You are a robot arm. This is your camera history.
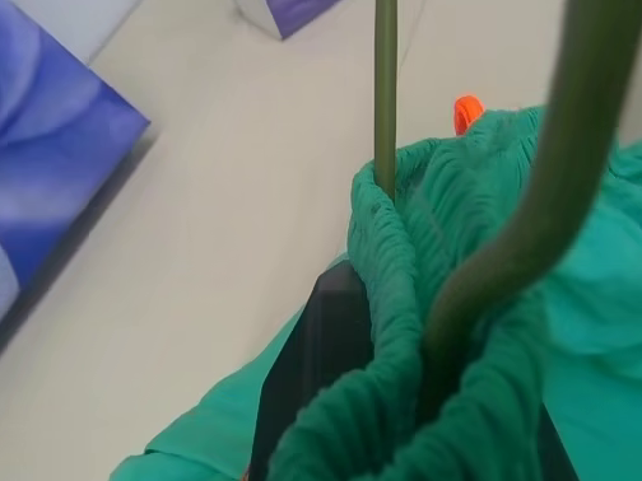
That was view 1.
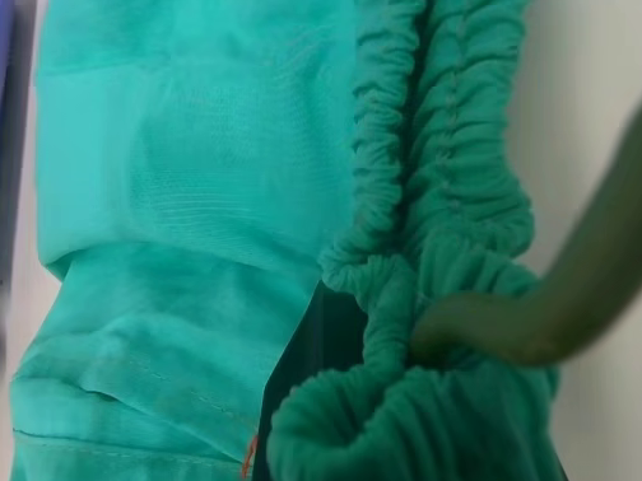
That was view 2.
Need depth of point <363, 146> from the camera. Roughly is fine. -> 3 inches
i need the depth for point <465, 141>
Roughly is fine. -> 3 inches
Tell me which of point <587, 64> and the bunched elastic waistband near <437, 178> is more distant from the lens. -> point <587, 64>
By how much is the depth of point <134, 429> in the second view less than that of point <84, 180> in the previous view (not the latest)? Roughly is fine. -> 10 inches
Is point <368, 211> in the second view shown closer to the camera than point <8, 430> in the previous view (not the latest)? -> yes
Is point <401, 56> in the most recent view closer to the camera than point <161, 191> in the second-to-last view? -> yes
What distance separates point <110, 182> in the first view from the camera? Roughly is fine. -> 17 inches
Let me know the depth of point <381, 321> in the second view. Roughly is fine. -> 3 inches
